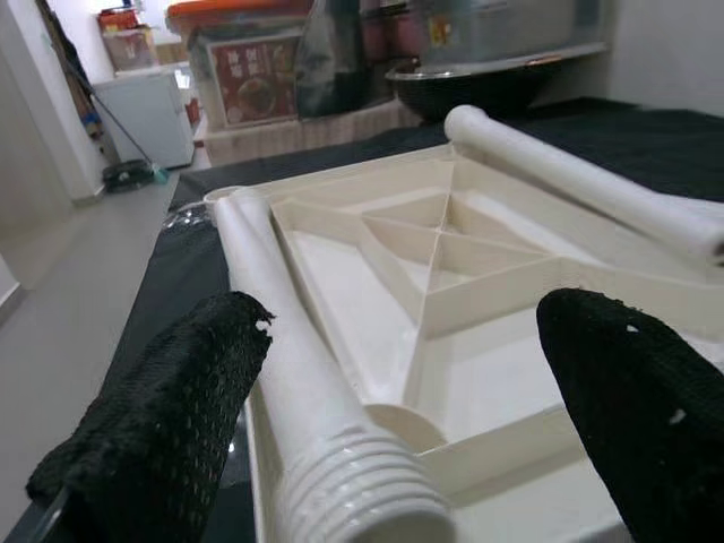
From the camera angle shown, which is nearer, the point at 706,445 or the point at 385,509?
the point at 706,445

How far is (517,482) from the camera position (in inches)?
7.54

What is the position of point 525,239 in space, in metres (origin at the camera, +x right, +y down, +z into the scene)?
(0.130, -0.027, 0.377)

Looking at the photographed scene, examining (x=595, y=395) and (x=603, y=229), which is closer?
(x=595, y=395)

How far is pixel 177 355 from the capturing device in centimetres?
7.1

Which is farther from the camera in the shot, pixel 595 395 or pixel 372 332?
pixel 372 332

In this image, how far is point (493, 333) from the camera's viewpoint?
0.314 m

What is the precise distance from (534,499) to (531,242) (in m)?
0.230

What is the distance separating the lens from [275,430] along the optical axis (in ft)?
0.587

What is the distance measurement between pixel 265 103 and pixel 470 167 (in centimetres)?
78.3

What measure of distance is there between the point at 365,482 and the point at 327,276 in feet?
0.894

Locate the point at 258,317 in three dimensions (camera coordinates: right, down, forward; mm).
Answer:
(-24, 10, 101)

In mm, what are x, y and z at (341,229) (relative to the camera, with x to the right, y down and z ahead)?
(-26, -43, 463)

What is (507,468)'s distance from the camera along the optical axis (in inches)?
7.72

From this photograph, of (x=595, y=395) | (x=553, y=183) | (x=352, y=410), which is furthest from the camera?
(x=553, y=183)

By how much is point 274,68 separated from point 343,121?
8.28 inches

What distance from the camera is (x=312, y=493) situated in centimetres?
13.7

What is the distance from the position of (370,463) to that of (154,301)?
0.352 meters

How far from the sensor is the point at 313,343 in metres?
0.224

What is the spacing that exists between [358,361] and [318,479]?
0.148 metres

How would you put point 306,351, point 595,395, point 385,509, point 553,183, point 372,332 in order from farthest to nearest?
1. point 553,183
2. point 372,332
3. point 306,351
4. point 385,509
5. point 595,395

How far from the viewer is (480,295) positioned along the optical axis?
324mm

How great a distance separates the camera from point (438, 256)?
0.375 meters
